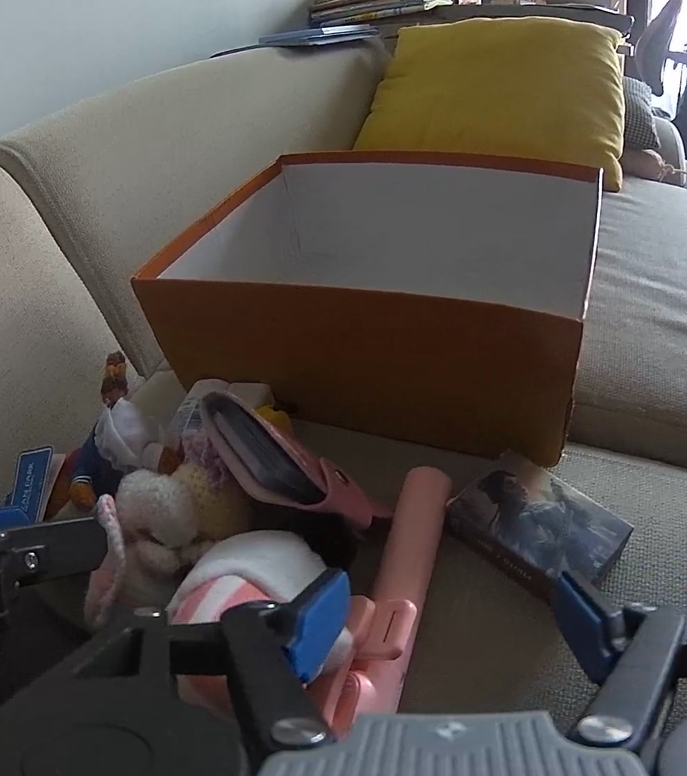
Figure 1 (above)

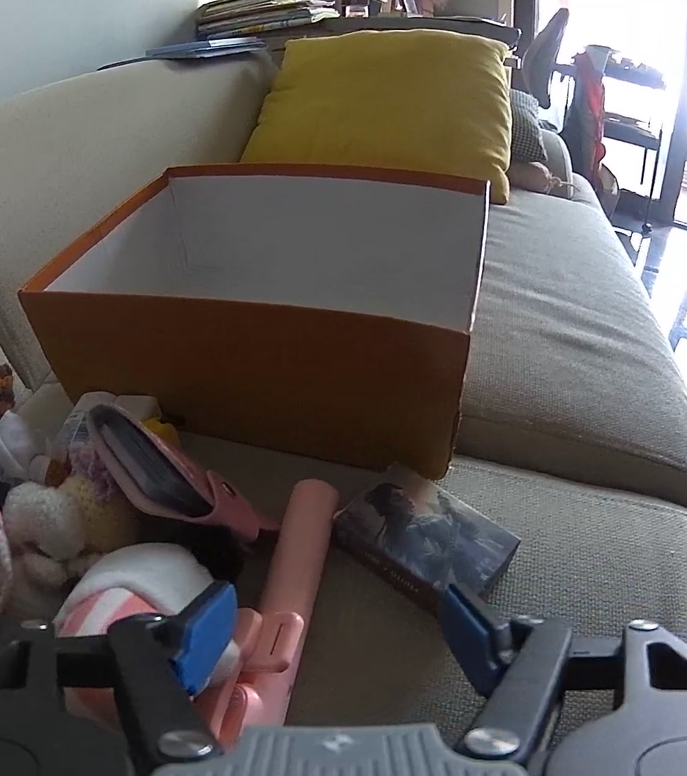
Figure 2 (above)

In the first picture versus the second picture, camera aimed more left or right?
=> left
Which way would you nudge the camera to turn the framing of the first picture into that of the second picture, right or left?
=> right
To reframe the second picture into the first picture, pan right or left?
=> left
